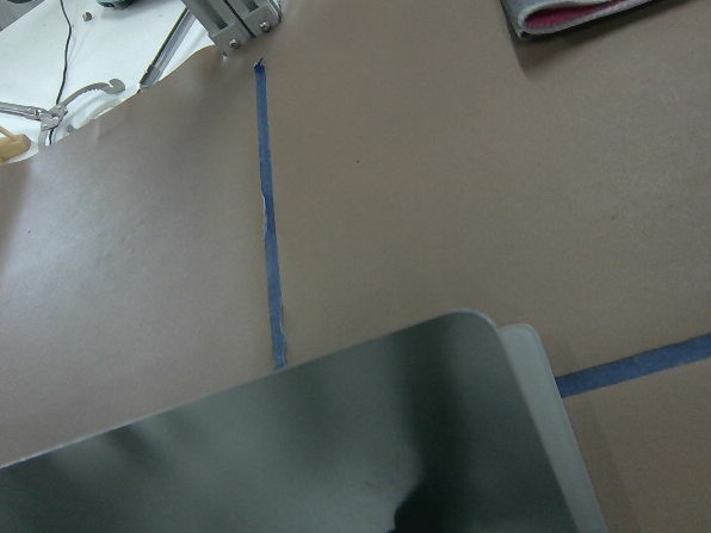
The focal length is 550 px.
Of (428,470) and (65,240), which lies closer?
(428,470)

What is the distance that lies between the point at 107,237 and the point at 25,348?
11.3cm

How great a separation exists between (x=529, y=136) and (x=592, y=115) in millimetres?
36

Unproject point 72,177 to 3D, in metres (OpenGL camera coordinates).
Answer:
(-0.284, 0.090, -0.558)

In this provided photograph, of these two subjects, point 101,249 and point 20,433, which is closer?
point 20,433

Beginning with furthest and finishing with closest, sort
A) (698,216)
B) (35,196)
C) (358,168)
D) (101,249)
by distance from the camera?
(35,196)
(101,249)
(358,168)
(698,216)

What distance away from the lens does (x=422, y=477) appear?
0.546 feet

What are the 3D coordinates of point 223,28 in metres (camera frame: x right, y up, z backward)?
(-0.118, 0.214, -0.498)

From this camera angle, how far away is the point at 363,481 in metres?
0.173

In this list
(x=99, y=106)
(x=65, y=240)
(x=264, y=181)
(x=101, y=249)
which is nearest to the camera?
(x=264, y=181)

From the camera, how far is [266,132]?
1.452 feet

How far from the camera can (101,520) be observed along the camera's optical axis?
20.9cm

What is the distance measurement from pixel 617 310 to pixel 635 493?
0.080 metres

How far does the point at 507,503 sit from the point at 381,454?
0.039m

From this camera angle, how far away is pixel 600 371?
249 mm

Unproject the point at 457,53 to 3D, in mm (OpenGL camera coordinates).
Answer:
(71, 148, -382)

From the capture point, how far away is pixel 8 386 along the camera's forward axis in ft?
1.479

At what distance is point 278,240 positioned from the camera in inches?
15.08

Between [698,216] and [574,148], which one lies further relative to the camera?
[574,148]

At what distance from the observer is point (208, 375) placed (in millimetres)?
358

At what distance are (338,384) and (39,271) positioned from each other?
434mm

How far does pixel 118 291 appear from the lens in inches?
17.31
